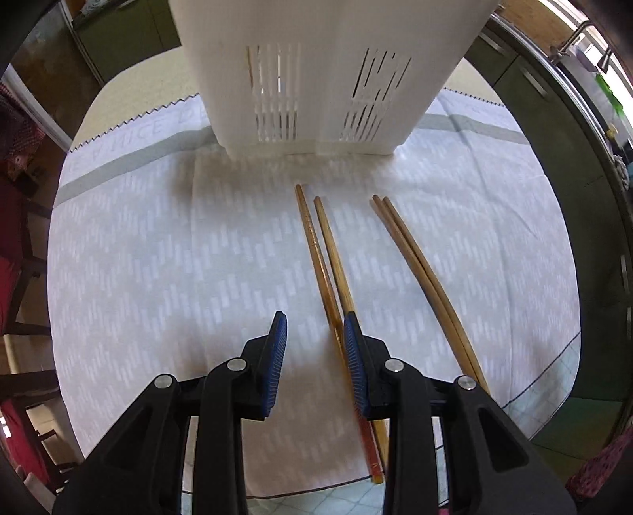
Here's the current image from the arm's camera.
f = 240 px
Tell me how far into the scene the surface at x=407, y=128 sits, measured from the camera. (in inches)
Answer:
6 inches
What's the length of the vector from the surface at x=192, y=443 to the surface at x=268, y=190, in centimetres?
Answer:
18 centimetres
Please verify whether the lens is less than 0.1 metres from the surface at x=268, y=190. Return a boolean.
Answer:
False
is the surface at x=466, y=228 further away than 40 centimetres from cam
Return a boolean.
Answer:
False
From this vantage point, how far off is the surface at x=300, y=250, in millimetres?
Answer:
154 millimetres
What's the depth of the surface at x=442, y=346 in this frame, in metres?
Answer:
0.15 metres
